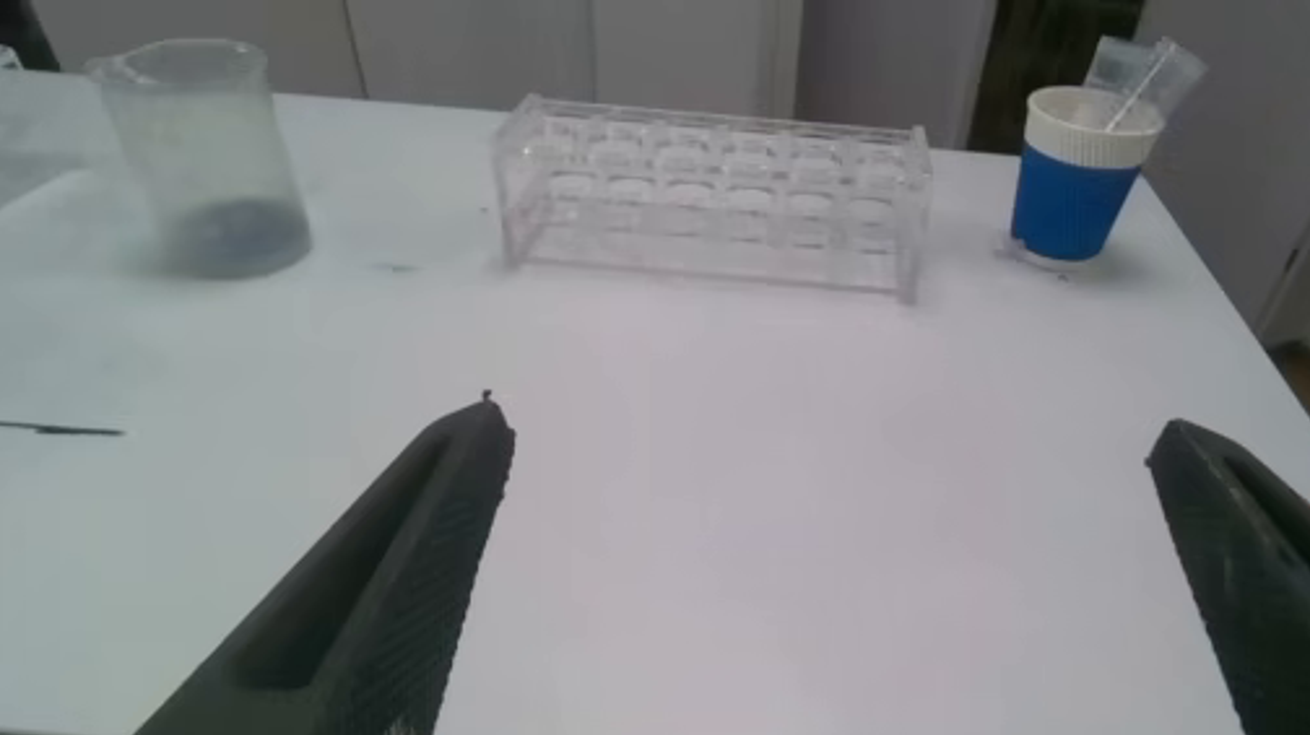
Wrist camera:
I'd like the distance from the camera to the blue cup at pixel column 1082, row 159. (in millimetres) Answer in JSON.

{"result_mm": 472}

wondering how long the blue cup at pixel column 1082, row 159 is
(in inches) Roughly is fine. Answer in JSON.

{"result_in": 4}

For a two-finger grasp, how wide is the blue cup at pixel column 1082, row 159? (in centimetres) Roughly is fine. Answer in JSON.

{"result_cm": 6}

